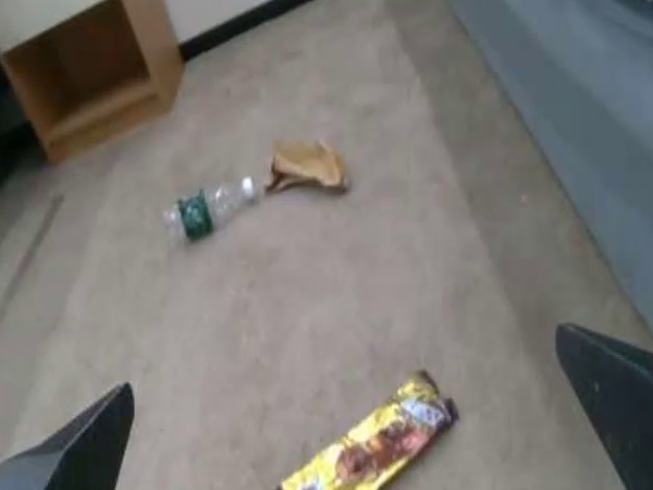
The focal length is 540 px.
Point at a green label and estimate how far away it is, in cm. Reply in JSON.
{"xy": [195, 212], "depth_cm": 99.1}
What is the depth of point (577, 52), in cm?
51.2
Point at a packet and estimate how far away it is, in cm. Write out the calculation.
Location: (347, 474)
Edge pixels: (348, 431), (389, 481)
Size in pixels = √((389 − 348)² + (481 − 431)²) = 65 px
Actual size ≈ 6.6 cm
Depth = focal length × actual size / size in pixels = 540 × 6.6 / 65 = 54.8 cm
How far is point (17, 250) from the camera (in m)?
1.297
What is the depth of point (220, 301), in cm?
87.7
